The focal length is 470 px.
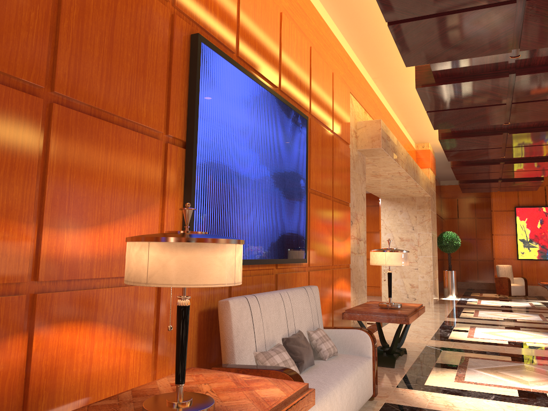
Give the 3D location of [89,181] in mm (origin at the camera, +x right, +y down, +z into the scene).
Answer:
(-853, -22, 2187)

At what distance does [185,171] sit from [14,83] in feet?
3.80

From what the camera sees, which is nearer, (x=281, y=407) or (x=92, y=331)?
(x=281, y=407)

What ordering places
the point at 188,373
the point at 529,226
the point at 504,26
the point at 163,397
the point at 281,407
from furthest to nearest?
the point at 529,226, the point at 504,26, the point at 188,373, the point at 281,407, the point at 163,397

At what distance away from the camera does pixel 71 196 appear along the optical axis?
6.87 ft

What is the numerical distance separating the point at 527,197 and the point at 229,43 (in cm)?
1499

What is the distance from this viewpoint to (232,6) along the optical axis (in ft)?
11.6

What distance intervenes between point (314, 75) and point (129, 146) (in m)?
3.16

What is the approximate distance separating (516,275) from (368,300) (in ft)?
19.7

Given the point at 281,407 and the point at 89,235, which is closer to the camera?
the point at 281,407

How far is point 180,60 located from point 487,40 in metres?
3.17

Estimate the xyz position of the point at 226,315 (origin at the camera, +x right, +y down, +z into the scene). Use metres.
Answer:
(-0.29, 0.77, 2.85)

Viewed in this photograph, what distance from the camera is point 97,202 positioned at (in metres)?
2.23

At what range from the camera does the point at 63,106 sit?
2.10m

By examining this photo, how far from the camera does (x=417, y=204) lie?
40.9 feet

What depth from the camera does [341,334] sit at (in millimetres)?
4119

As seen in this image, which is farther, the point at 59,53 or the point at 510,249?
the point at 510,249

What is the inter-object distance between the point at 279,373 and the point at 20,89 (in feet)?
6.12

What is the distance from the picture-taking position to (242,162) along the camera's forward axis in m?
3.46

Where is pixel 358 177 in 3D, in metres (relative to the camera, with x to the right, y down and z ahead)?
(1.23, -0.13, 6.94)

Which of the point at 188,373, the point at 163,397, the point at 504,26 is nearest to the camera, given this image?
the point at 163,397

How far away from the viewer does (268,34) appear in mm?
4099

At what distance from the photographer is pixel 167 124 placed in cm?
277
